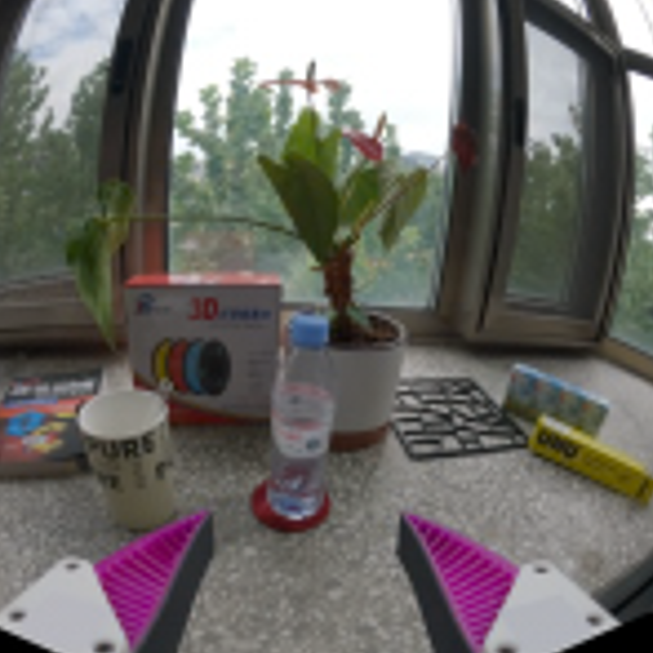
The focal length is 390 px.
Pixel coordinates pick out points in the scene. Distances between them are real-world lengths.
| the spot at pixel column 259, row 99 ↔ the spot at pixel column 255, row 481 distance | 0.726 m |
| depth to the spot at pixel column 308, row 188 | 0.420 m |
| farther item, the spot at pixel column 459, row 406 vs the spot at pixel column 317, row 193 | The spot at pixel column 459, row 406 |
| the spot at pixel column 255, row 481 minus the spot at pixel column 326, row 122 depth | -0.323 m |
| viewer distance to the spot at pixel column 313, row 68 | 0.435 m |
